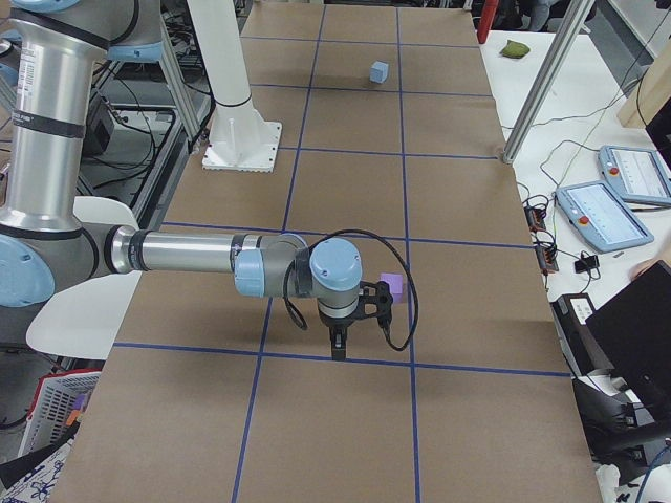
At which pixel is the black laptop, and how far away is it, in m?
(632, 329), 0.873 m
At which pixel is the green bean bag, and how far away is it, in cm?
(515, 49), 203.6 cm
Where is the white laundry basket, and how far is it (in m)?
(60, 398), 1.651 m
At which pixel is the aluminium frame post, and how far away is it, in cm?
(575, 18), 101.7 cm
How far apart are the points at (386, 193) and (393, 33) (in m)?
1.116
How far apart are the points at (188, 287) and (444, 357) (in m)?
0.745
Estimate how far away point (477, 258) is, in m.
1.192
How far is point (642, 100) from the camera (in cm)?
162.5
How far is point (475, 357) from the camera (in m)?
1.014
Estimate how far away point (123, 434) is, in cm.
91.0
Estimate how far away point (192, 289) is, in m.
1.127
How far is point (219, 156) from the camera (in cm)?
143.1
